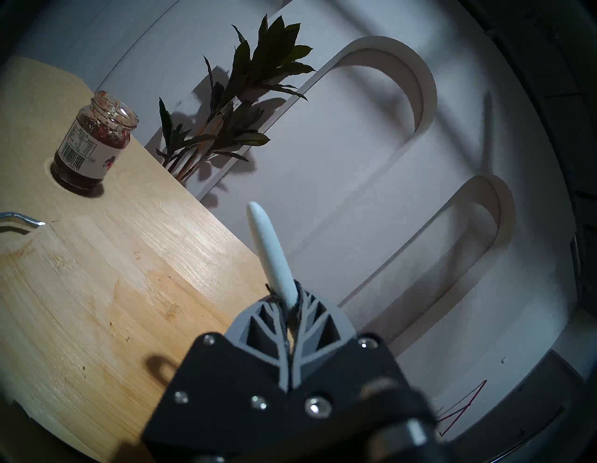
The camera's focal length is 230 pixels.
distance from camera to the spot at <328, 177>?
Approx. 5.6 feet.

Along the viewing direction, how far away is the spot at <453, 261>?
Approx. 6.2 feet.

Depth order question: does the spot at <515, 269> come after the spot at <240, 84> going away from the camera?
Yes.

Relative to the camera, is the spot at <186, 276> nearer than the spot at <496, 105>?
Yes.

